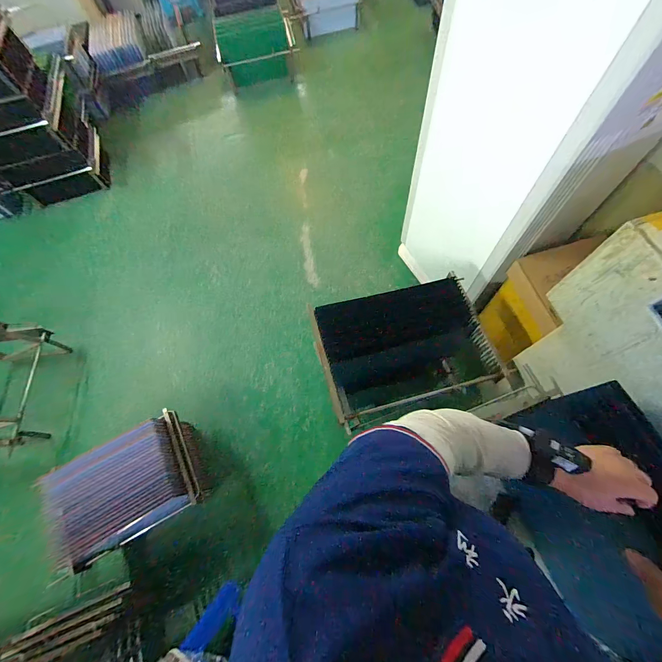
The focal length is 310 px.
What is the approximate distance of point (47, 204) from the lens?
1868 millimetres

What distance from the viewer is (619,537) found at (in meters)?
0.468

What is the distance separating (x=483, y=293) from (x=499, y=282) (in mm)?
76

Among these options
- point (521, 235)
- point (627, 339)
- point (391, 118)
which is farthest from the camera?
point (391, 118)

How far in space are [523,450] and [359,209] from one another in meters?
1.752

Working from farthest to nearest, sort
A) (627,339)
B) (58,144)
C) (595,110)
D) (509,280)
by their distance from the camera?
(58,144) > (509,280) > (595,110) > (627,339)

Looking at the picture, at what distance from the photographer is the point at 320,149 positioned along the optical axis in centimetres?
217.4

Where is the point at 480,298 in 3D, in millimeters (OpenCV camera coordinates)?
(608, -131, 1257)

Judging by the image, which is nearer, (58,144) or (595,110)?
(595,110)

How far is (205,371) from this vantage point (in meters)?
1.602

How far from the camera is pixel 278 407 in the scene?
1505mm

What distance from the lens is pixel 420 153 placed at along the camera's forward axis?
1219 mm

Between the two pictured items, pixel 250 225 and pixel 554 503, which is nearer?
pixel 554 503

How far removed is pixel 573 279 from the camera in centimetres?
66.6

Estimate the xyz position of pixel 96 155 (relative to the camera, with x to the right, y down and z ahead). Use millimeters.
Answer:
(-1554, -1163, 2052)

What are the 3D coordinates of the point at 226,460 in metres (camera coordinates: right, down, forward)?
(-0.468, 0.585, 1.395)

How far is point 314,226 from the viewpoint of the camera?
1889 millimetres

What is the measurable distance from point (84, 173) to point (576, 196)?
265.0 centimetres

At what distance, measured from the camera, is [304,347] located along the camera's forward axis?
1.587 m

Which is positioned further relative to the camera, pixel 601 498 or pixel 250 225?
pixel 250 225

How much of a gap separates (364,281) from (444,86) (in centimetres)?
91.4

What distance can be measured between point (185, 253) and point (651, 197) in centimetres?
212.5

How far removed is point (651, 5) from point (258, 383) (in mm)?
1580
